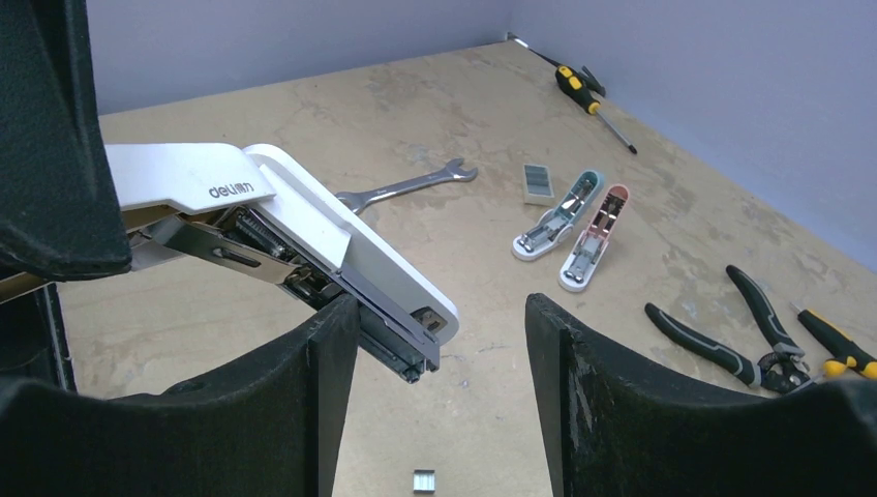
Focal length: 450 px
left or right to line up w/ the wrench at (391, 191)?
left

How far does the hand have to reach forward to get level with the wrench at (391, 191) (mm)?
266 mm

